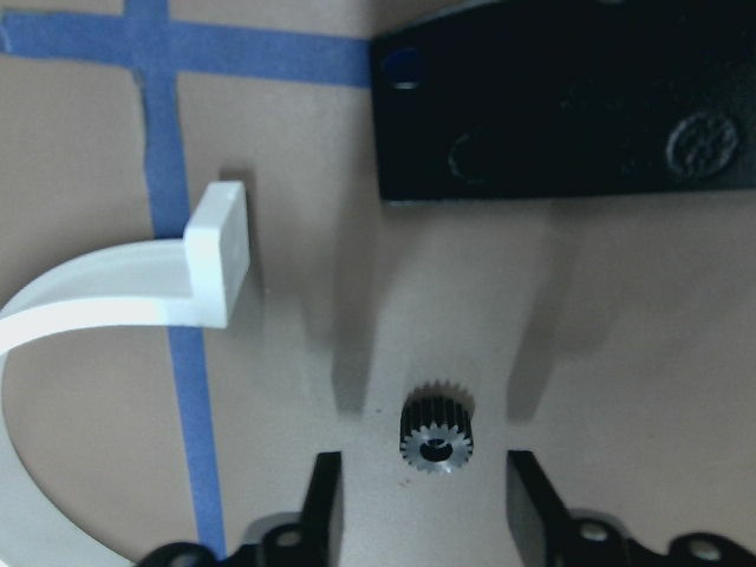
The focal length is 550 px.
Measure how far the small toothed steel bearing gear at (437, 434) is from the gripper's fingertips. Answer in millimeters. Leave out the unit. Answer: 17
